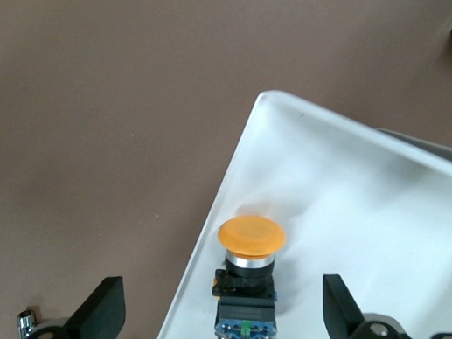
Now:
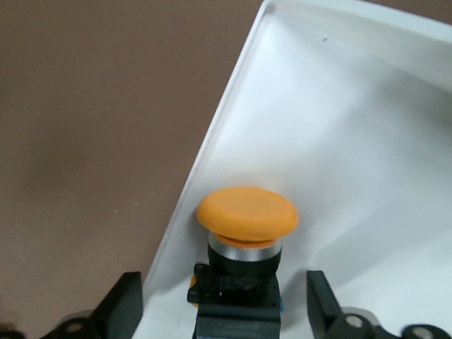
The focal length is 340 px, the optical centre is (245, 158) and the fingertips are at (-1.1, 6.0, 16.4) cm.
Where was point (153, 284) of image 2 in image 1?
[185, 283]
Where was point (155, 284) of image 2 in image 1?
[187, 283]
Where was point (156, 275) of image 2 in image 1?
[188, 277]
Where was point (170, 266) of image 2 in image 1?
[198, 271]
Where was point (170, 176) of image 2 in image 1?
[185, 190]
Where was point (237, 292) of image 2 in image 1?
[245, 288]
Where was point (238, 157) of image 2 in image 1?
[244, 196]
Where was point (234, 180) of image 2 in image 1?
[242, 211]
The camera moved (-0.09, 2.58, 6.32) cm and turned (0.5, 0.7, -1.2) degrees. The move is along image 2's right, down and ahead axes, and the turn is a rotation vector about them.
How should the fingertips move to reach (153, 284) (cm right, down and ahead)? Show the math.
Match in image 1: (185, 283)
Lens distortion: small
Corrected for the turn = (185, 283) rotated by (-0.5, -0.7, 1.2) degrees = (178, 285)
Parallax in x = 178 - 153 = 25 px
Pixels from centre = 178 - 245 = -67 px
Depth = (focal length × move right - pixels from centre × move ahead) / parallax = (340 × (-0.09) - (-67) × 6.32) / 25 = (-30.6 - (-423.44)) / 25 = 392.84 / 25 = 15.7 cm
Right of the camera = (x - centre x) × depth / focal length = (153 - 245) × 15.7 / 340 = -4.2 cm
Down from the camera = (y - centre y) × depth / focal length = (284 - 158) × 15.7 / 340 = 5.8 cm
From the fingertips = (right, down, depth) - fingertips = (-4.2, 5.8, 15.7) - (-1.1, 6.0, 16.4) = (-3.1, -0.2, -0.7) cm
Is that point where the fingertips would close? maybe
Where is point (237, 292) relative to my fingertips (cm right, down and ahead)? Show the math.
Match in image 1: (245, 288)
Lens distortion: small
Corrected for the turn = (245, 288) rotated by (-0.5, -0.7, 1.2) degrees = (238, 291)
Parallax in x = 238 - 237 = 1 px, too small to triangulate
Depth by eye ≈ 13.0 cm
Right of the camera = (x - centre x) × depth / focal length = (237 - 245) × 13.0 / 340 = -0.3 cm
Down from the camera = (y - centre y) × depth / focal length = (292 - 158) × 13.0 / 340 = 5.1 cm
From the fingertips = (right, down, depth) - fingertips = (-0.3, 5.1, 13.0) - (-1.1, 6.0, 16.4) = (0.8, -0.9, -3.4) cm
Is that point where the fingertips would close? maybe
